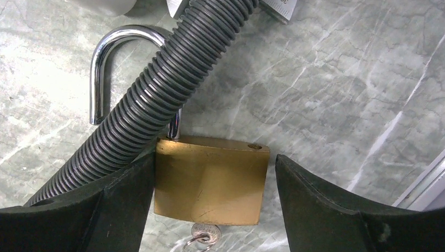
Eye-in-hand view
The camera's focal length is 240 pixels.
Which is the far one, the black corrugated hose at (164, 89) or the brass padlock at (210, 180)? -> the brass padlock
Determine whether the shackle at (98, 63) is positioned at a distance of less than 3 inches from the camera. -> no
i need the depth for point (337, 22)
(in inches) -> about 5.1 inches
From the camera, how far is point (300, 218)? (in inches) -> about 3.6 inches
From the viewpoint of this shot, is point (227, 179) under 9 inches away? -> yes
How far away does point (284, 141) sit from the point where this was shot? (in inches) -> about 5.8 inches
